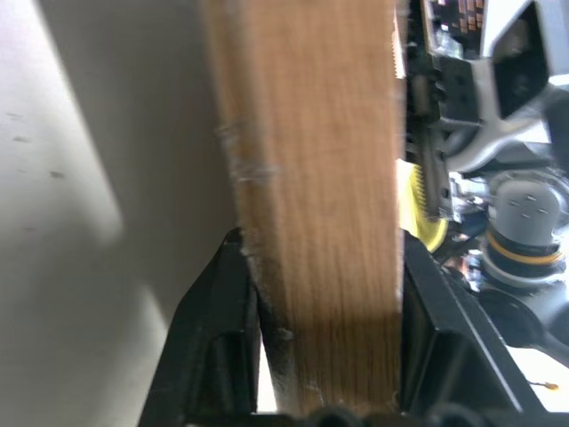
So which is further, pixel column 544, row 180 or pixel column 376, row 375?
pixel column 544, row 180
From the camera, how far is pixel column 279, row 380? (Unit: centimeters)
7.0 cm
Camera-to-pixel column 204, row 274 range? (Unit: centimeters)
7.1 cm
